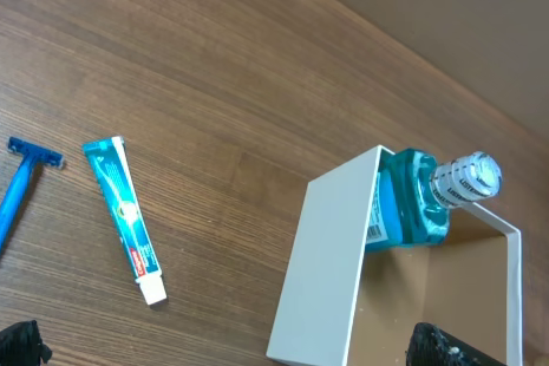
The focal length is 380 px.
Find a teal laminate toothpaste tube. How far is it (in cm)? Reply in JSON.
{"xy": [105, 151], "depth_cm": 32.1}
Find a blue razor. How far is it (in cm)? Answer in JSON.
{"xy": [38, 156], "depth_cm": 29.6}
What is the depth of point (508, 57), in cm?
52.4
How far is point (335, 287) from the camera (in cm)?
28.9
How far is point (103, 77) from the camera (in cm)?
34.8
